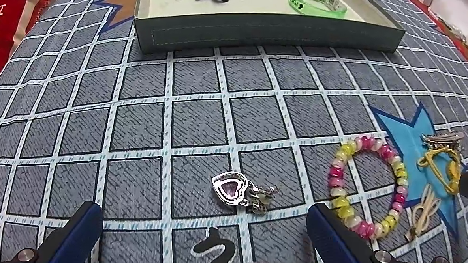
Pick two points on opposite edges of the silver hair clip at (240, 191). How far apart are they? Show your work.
Actual size ≈ 3.4 cm
Edge pixels: (211, 180), (269, 202)
Size in pixels = √((269 - 211)² + (202 - 180)²) = 62 px
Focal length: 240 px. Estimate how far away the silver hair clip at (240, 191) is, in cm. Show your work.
Distance from the camera = focal length · actual size / size in pixels = 240 · 3.4 / 62 = 13.2 cm
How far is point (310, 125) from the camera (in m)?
0.155
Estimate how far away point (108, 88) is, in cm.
17.6
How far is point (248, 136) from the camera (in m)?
0.150
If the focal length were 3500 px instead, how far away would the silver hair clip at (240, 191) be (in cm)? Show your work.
Distance from the camera = focal length · actual size / size in pixels = 3500 · 3.4 / 62 = 191.9 cm
